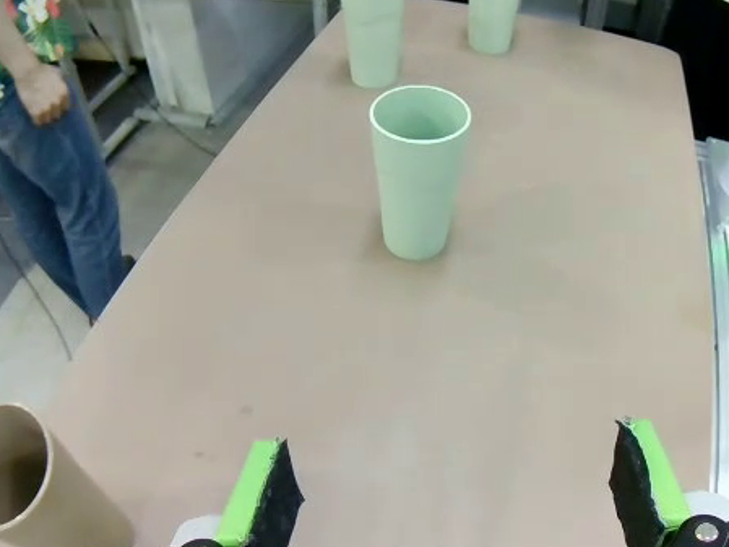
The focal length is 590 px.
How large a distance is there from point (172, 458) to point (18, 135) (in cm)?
81.2

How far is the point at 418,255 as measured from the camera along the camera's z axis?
59.1 cm

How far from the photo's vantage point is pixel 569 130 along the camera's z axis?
0.737 metres

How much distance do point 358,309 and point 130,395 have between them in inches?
9.04

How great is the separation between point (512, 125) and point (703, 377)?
0.408 m

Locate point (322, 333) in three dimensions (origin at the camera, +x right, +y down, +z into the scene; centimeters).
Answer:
(-3.9, 5.6, 54.4)

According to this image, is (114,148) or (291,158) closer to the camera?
(291,158)

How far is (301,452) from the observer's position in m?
0.468

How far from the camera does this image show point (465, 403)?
19.43 inches

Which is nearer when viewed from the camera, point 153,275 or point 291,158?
point 153,275

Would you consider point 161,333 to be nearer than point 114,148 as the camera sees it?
Yes

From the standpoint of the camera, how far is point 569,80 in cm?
82.2

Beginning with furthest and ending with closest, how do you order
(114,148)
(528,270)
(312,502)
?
1. (114,148)
2. (528,270)
3. (312,502)

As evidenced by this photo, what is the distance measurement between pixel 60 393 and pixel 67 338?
1302mm

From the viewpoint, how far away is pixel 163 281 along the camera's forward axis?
592 millimetres

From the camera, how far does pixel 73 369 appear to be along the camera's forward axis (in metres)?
0.526

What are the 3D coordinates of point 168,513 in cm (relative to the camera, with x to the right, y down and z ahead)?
(-16.1, 19.4, 43.3)

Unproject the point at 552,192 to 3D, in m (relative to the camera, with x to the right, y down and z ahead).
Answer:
(0.219, -0.095, 0.660)

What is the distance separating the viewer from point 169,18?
1.990 m

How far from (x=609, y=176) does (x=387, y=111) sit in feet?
1.053

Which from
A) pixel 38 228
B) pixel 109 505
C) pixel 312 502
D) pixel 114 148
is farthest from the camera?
pixel 114 148

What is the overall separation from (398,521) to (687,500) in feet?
1.203

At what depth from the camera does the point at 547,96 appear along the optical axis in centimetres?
79.1
